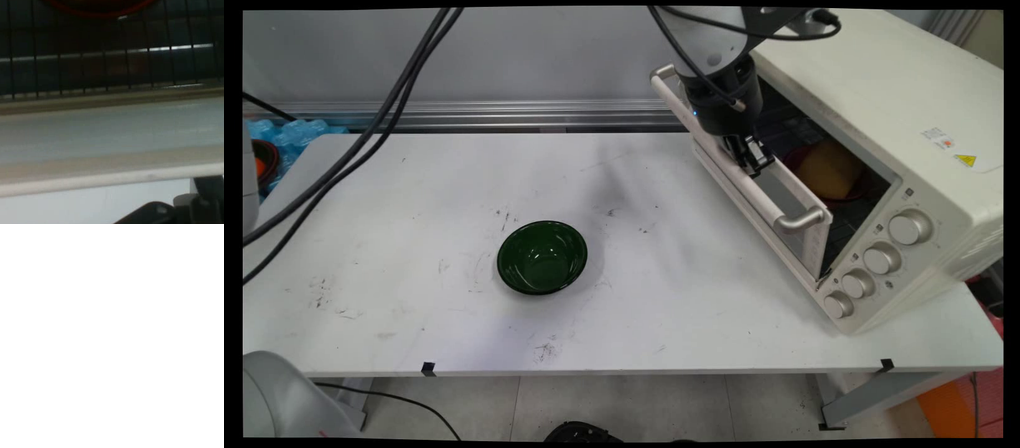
(1) Estimate depth: the point at (151, 187). Round it. Answer in a sentence.
Solution: Seen from the camera, the point at (151, 187) lies at a depth of 0.43 meters.
(2) Estimate depth: the point at (217, 85). Round it. Answer in a sentence.
Solution: Seen from the camera, the point at (217, 85) lies at a depth of 0.41 meters.
(3) Estimate depth: the point at (216, 33). Round it. Answer in a sentence.
Solution: Seen from the camera, the point at (216, 33) lies at a depth of 0.42 meters.
(4) Estimate depth: the point at (42, 10). Round it. Answer in a sentence.
Solution: Seen from the camera, the point at (42, 10) lies at a depth of 0.43 meters.
(5) Estimate depth: the point at (177, 76). Round it. Answer in a sentence.
Solution: Seen from the camera, the point at (177, 76) lies at a depth of 0.41 meters.
